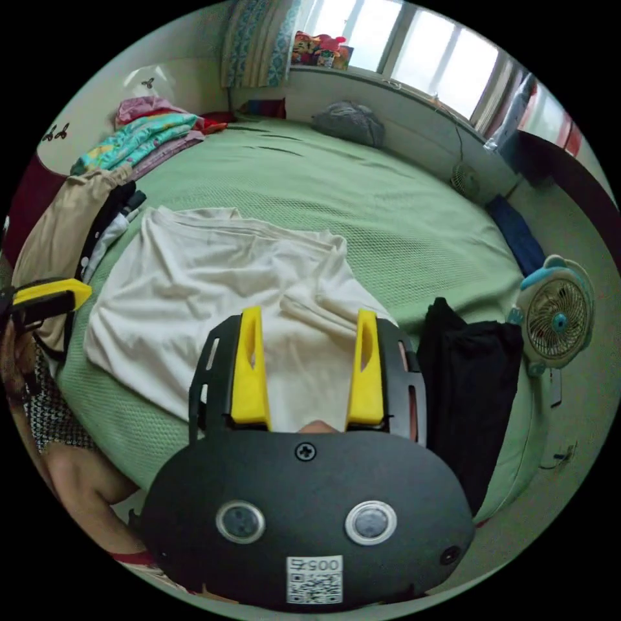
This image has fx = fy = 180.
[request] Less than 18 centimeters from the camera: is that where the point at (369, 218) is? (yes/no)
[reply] no
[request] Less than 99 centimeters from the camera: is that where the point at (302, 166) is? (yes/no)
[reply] yes
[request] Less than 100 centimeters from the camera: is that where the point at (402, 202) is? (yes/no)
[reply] yes
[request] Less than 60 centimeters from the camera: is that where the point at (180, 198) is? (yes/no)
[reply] yes
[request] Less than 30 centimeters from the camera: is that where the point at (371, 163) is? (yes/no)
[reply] no
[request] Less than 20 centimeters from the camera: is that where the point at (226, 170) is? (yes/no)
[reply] no
